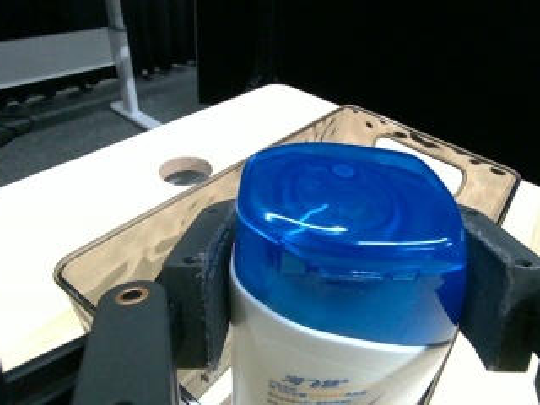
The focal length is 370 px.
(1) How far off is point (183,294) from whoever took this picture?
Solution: Approx. 2.9 inches.
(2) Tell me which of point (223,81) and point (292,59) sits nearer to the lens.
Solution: Point (292,59).
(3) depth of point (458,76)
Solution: Approx. 38.8 inches.
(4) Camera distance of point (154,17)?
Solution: Approx. 78.0 inches.
